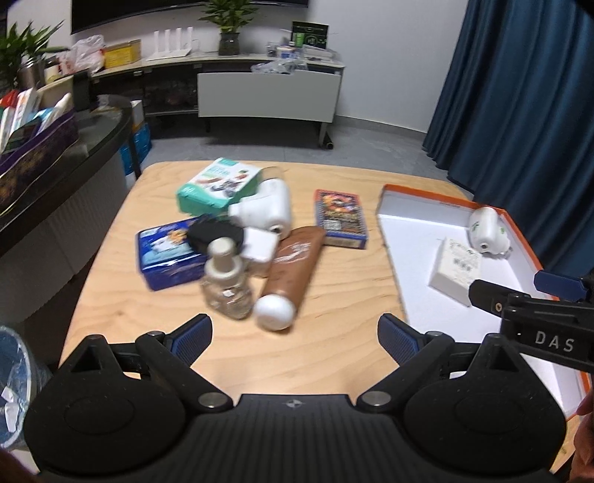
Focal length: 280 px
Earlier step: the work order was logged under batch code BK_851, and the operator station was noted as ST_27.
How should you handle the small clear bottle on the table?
Grip it gently around its body and keep it upright so it doesn't tip or leak.
What depth would a depth sensor at the camera report for the green box @ x=219, y=186? Measure in m.
about 0.32 m
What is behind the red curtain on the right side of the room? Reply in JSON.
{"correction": "the curtain on the right is blue, not red", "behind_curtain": "not visible"}
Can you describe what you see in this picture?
Two black gripper arms with blue tips reach toward a wooden table holding a cluster of small boxes, a tube, a bottle and other items, beside a white tray with an orange rim, in a room with desks and a curtain.
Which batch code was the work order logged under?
Batch code BK_851
